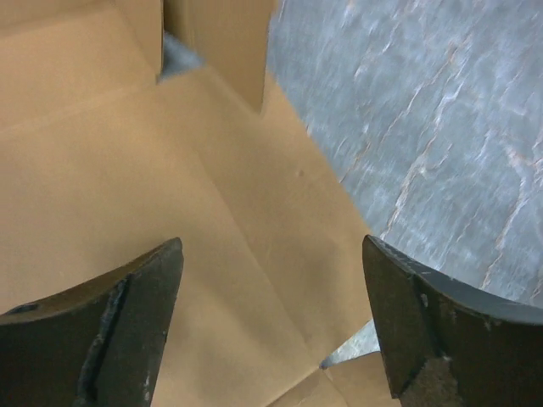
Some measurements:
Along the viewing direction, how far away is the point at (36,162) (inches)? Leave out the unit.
6.7

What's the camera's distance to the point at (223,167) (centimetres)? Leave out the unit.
18.8

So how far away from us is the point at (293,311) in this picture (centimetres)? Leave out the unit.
17.5

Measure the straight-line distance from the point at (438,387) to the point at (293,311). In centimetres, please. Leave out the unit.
9.9

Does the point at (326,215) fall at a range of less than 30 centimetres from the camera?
yes

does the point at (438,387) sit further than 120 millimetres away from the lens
no

